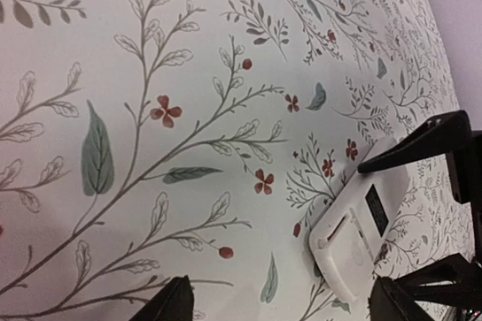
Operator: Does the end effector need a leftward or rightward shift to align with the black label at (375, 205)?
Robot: I'd say right.
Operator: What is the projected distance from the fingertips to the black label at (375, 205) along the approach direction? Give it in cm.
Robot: Approx. 10.2 centimeters.
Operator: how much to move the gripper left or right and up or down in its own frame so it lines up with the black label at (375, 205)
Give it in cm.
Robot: Move 6.5 centimeters to the right and 4.0 centimeters down.
